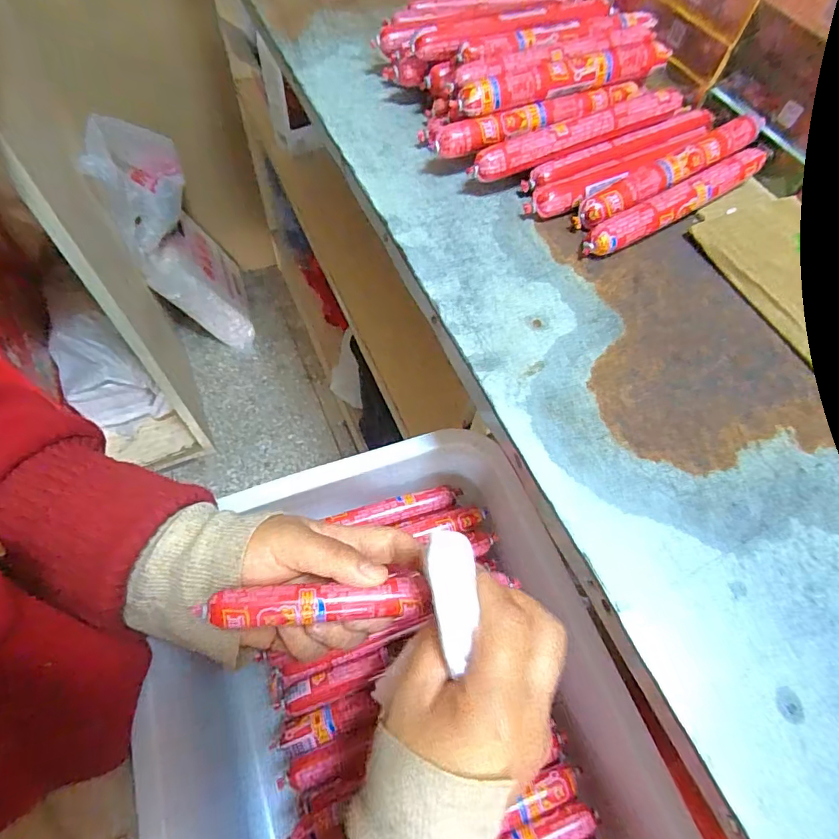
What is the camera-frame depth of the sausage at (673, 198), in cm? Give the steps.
Opposite edges: (580, 252), (767, 157)
Real size across the view ≈ 13.8 cm
Apparent size = √((767 − 580)² + (252 − 157)²) = 210 px
Focal length ≈ 490 px
Depth = focal length × real size / apparent size = 490 × 13.8 / 210 = 32.2 cm
